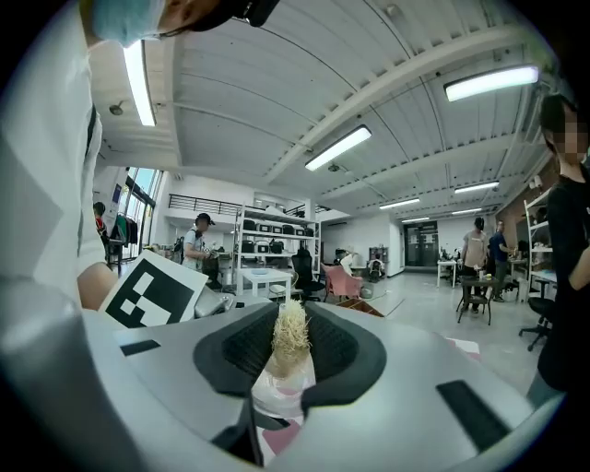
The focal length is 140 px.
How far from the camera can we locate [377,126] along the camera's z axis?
5.207 feet

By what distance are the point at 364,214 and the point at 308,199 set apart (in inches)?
103.69

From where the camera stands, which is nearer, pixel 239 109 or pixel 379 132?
pixel 239 109

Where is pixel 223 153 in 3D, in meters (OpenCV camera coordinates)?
(-1.400, -1.608, 2.385)

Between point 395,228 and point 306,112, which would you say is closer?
point 306,112

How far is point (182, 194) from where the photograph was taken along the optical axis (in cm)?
654.3

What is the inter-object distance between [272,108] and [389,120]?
1.65 meters

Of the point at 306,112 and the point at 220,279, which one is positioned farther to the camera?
the point at 220,279

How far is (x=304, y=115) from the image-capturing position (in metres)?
1.59

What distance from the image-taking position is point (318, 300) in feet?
9.08

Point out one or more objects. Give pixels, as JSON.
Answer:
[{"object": "tan loofah scrubber", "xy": [289, 339]}]

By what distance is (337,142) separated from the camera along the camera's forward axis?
1638 mm

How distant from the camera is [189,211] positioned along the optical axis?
22.539 ft

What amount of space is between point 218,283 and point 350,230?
499.3 cm

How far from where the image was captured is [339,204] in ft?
15.80

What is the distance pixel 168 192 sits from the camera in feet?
19.17

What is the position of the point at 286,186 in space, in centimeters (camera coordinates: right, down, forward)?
(-21.0, -134.8, 385.0)

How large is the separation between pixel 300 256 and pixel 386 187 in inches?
122.29
